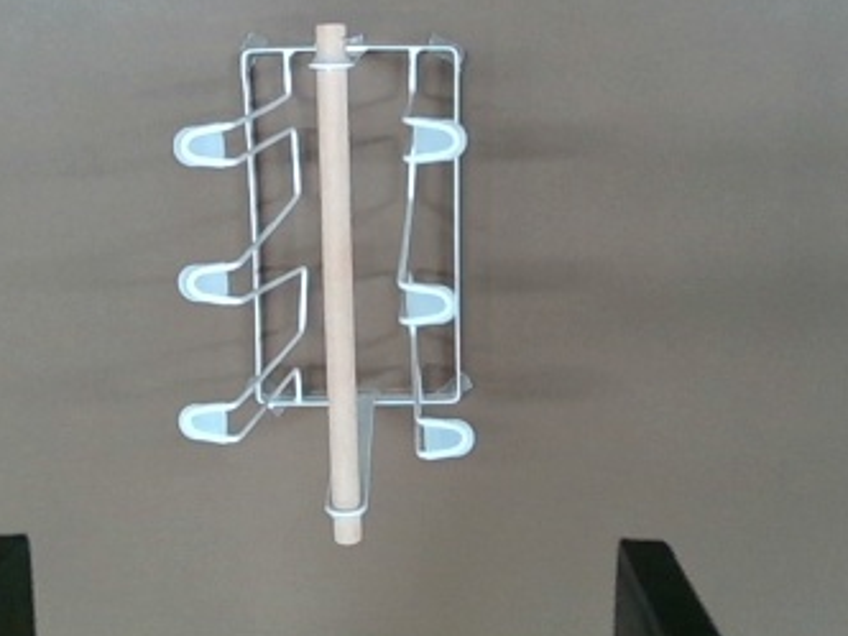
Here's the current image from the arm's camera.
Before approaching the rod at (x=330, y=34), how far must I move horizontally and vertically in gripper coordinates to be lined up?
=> 0.015 m to the left, 0.122 m up.
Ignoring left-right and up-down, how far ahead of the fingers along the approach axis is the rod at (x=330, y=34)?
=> ~0.284 m.
